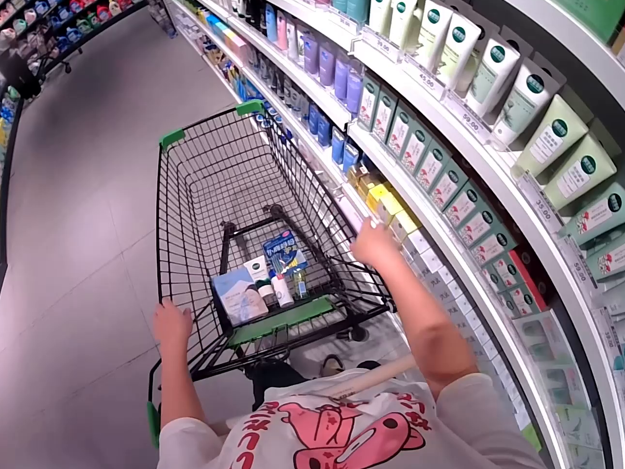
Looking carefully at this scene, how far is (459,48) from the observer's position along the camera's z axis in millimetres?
355

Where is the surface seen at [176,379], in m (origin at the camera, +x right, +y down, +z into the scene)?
(-0.214, 0.229, 0.400)

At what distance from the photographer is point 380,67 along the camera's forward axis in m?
0.524

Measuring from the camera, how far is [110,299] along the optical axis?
1354 millimetres

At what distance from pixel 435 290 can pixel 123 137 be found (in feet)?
7.486

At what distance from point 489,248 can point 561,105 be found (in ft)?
1.125

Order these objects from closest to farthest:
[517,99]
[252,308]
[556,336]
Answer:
[517,99] → [556,336] → [252,308]

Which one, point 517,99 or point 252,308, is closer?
point 517,99

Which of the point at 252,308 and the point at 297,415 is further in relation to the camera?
the point at 252,308

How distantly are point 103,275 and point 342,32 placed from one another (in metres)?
1.667

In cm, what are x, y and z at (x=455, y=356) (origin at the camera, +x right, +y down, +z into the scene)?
(18.1, 14.7, 32.0)

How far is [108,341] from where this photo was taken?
1290 millimetres

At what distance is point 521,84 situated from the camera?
30.7cm

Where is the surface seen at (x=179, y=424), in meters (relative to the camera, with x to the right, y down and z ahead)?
(-0.180, 0.262, 0.322)

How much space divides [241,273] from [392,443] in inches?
31.77

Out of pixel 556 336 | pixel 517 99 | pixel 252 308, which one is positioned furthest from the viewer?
pixel 252 308

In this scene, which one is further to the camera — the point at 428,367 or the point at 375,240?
the point at 375,240

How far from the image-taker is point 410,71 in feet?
1.534

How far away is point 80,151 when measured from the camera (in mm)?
1888

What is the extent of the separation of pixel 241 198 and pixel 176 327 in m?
0.682

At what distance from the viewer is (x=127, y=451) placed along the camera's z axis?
4.077ft

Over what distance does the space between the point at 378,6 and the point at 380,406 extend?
2.211 feet

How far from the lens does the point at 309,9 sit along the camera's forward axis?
598mm
